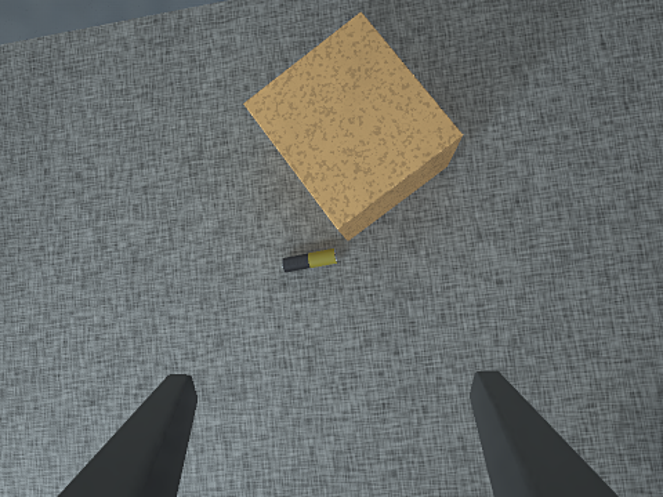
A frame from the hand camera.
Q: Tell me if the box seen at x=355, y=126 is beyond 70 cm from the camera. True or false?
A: False.
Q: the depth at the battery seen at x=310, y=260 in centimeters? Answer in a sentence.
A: The camera's distance to the battery seen at x=310, y=260 comes out to 41.3 cm.
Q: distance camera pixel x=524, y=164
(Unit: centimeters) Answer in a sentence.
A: In this image, the depth of pixel x=524, y=164 is roughly 41.0 cm.
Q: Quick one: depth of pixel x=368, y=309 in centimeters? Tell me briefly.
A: Pixel x=368, y=309 is at a depth of 41.7 cm.
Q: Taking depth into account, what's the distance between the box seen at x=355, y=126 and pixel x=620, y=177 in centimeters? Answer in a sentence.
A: Measured point to point, the box seen at x=355, y=126 and pixel x=620, y=177 are 24.9 cm apart.
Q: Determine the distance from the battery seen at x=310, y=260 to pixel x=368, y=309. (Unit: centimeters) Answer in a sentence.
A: The battery seen at x=310, y=260 and pixel x=368, y=309 sit about 7.1 cm from each other.
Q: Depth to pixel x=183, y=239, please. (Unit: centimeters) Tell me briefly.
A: Looking through the camera, pixel x=183, y=239 is about 44.5 cm away.
